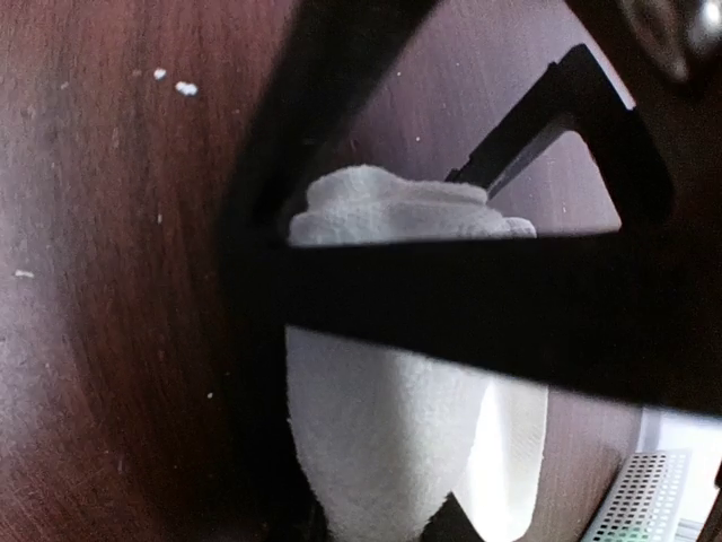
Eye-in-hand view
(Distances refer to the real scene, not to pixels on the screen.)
What's the straight distance from the spot at pixel 142,248 over to the spot at pixel 472,218? Use a full sentence.
The Euclidean distance from the spot at pixel 142,248 to the spot at pixel 472,218 measures 6.4 cm.
Work out how far the spot at pixel 262,506 is from the camera's viewpoint. Use a full sentence.
Measured from the camera, the spot at pixel 262,506 is 8.5 cm away.
Depth ordering question: the spot at pixel 144,226 in front of the spot at pixel 503,77 relative to the camera? Yes or no?
Yes.
Tell me the distance between the spot at pixel 144,226 and the spot at pixel 262,506. Use a full sentence.
The segment joining the spot at pixel 144,226 and the spot at pixel 262,506 has a length of 7.5 cm.
The spot at pixel 340,379 is how far from the spot at pixel 503,77? Use a full sentence.
The direct distance between the spot at pixel 503,77 and the spot at pixel 340,379 works out to 15.7 cm.
Compute the depth of the spot at pixel 472,218 in camera coordinates. Use a full sentence.
From the viewpoint of this photo, the spot at pixel 472,218 is 6.4 cm away.
